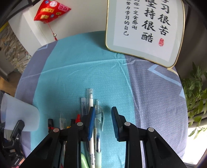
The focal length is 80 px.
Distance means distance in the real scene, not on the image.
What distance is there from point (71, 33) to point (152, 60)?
0.521 meters

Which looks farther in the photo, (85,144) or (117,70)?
(117,70)

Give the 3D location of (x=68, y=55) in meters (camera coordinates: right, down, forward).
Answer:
(-0.101, -0.097, 0.205)

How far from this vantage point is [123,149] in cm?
10.0

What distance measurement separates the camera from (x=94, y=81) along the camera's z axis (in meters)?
0.158

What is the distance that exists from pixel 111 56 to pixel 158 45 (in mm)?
119

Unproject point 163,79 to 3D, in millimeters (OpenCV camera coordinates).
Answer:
(139, -22, 143)

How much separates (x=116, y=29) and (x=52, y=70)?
0.646ft

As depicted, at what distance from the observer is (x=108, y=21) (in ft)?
0.450

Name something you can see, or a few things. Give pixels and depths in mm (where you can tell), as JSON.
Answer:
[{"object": "clear pale-green pen", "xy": [98, 120]}, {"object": "white pen", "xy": [90, 102], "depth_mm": 134}, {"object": "green plant", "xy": [194, 90]}, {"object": "framed calligraphy board", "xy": [145, 29], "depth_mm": 121}, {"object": "cup", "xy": [19, 112]}]

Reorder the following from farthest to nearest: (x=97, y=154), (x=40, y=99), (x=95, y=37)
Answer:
1. (x=95, y=37)
2. (x=40, y=99)
3. (x=97, y=154)

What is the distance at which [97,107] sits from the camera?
130mm

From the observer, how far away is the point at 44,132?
0.120 metres

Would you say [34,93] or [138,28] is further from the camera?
[34,93]

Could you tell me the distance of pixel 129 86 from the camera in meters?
0.146

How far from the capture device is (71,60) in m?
0.194

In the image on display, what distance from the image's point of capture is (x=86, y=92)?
0.150 metres

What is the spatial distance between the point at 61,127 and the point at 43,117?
0.200 feet
